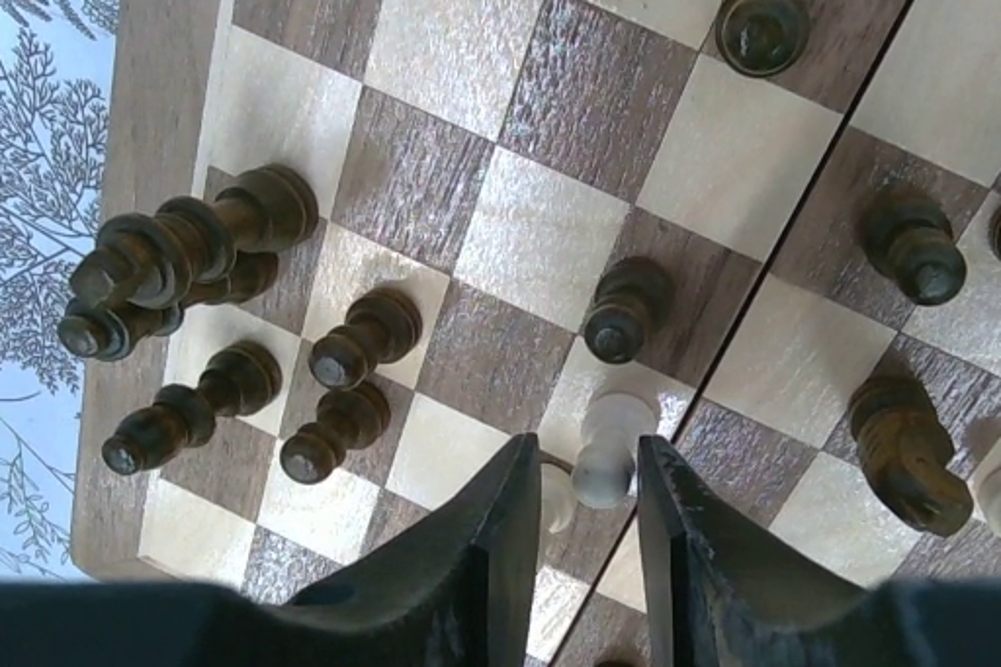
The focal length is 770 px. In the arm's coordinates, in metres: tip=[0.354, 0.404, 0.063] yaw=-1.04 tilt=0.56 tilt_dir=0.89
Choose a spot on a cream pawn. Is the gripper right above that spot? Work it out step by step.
Cream pawn: pixel (609, 468)
Spot straight below the gripper: (583, 456)
Error right in the picture ≈ 0.006 m
Error up in the picture ≈ 0.001 m
Picture right, in the arm's axes = (cos(yaw), sin(yaw)) = (cos(-1.04), sin(-1.04)) = (0.506, -0.862)
Picture up, in the arm's axes = (-sin(yaw), cos(yaw)) = (0.862, 0.506)
Move = error right * picture right + error up * picture up = 0.006 * (0.506, -0.862) + 0.001 * (0.862, 0.506) = (0.004, -0.005) m
Target = tip + move = (0.354, 0.404) + (0.004, -0.005) = (0.358, 0.399) m
Length of the move = sqrt(0.004^2 + (-0.005)^2) = 0.006 m
Lined up (within 0.02 m)? 0.006 < 0.02, so yes
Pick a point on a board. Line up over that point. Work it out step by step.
Board: pixel (431, 18)
Spot straight below the gripper: (583, 456)
Error right in the picture ≈ -0.032 m
Error up in the picture ≈ 0.080 m
Picture right, in the arm's axes = (cos(yaw), sin(yaw)) = (cos(-1.04), sin(-1.04)) = (0.506, -0.862)
Picture up, in the arm's axes = (-sin(yaw), cos(yaw)) = (0.862, 0.506)
Move = error right * picture right + error up * picture up = -0.032 * (0.506, -0.862) + 0.080 * (0.862, 0.506) = (0.053, 0.068) m
Target = tip + move = (0.354, 0.404) + (0.053, 0.068) = (0.407, 0.472) m
Length of the move = sqrt(0.053^2 + 0.068^2) = 0.086 m
Lined up before the move (within 0.02 m)? 0.086 >= 0.02, so no
